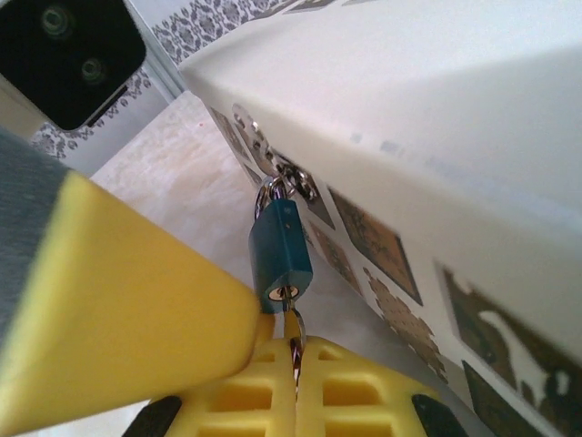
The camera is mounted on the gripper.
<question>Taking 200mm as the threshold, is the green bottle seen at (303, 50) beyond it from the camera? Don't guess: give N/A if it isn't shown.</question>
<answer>N/A</answer>
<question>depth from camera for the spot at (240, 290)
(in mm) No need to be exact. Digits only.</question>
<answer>64</answer>
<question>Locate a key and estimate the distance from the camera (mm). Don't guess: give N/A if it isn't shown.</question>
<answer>(291, 319), 93mm</answer>
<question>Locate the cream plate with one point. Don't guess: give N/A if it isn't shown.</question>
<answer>N/A</answer>
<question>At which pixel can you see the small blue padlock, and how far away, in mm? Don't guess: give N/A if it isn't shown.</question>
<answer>(280, 250), 93mm</answer>
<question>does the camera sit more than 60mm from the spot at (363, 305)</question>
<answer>Yep.</answer>
